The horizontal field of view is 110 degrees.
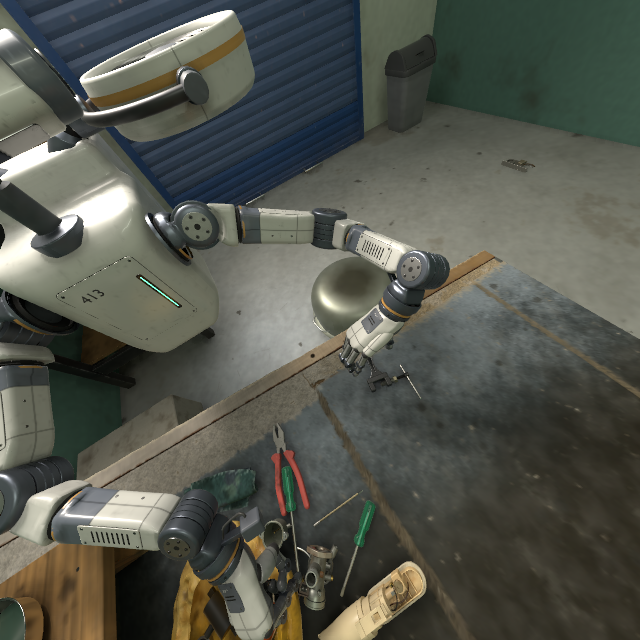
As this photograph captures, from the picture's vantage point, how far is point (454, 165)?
1626 mm

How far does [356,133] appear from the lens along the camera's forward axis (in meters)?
2.055

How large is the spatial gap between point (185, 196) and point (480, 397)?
84.68 inches

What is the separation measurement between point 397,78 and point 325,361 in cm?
234.6

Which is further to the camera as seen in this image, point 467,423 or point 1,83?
point 467,423

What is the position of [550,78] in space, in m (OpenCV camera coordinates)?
(1.532, -1.605, 1.489)

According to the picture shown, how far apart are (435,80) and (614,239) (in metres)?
2.090

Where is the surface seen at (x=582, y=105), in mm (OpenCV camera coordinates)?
(1687, -1378, 1440)

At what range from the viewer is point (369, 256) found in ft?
1.344

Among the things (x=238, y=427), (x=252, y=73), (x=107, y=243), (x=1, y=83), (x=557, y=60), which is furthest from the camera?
(x=557, y=60)

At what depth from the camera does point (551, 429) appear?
0.478 m

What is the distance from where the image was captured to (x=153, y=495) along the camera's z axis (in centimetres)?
33.5

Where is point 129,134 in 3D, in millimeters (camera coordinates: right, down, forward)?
(-329, -321, 387)

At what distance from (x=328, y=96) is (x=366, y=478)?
244.8cm

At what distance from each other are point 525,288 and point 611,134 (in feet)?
5.939

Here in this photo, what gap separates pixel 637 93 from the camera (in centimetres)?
125.8

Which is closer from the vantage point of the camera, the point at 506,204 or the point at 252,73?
the point at 252,73

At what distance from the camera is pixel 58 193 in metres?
0.412

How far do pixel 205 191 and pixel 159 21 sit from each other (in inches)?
31.73

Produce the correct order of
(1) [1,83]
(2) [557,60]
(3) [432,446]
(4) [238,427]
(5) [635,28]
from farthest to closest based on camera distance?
(2) [557,60], (5) [635,28], (4) [238,427], (3) [432,446], (1) [1,83]

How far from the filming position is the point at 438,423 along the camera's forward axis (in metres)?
0.525

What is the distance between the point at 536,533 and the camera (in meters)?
0.410

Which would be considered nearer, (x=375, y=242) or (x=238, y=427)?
(x=375, y=242)
